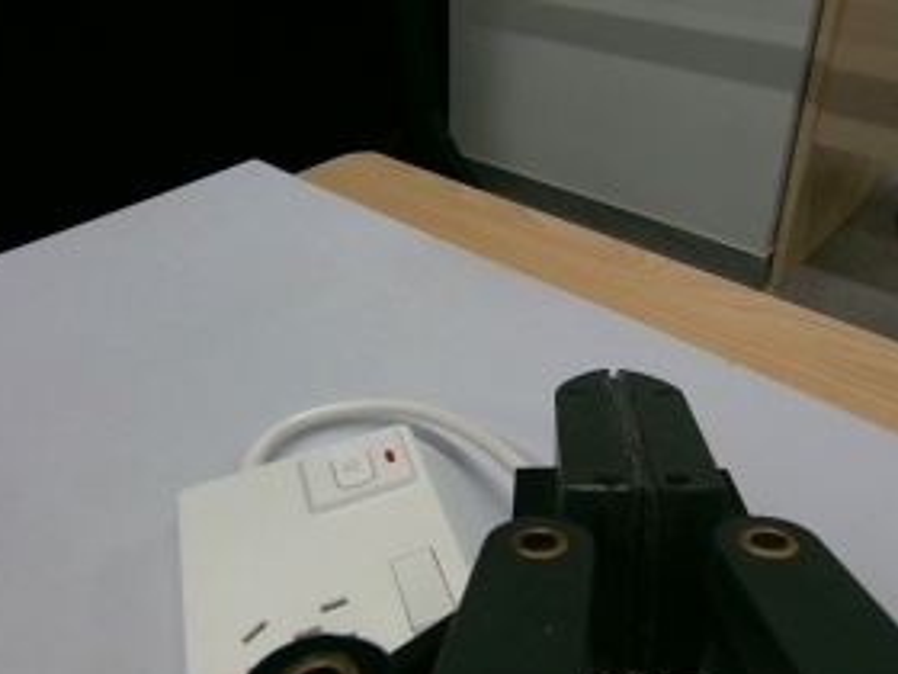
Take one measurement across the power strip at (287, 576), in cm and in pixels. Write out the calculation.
True size ≈ 8.3 cm
Edge pixels: (186, 619), (443, 512)
Apparent size = √((443 − 186)² + (619 − 512)²) = 278 px
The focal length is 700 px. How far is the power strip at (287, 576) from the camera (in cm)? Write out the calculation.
Depth = focal length × true size / apparent size = 700 × 8.3 / 278 = 20.9 cm
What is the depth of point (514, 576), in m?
0.067
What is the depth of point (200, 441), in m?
0.300
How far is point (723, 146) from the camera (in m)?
1.391
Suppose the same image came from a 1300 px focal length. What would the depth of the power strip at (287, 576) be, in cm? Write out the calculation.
Depth = focal length × true size / apparent size = 1300 × 8.3 / 278 = 38.8 cm
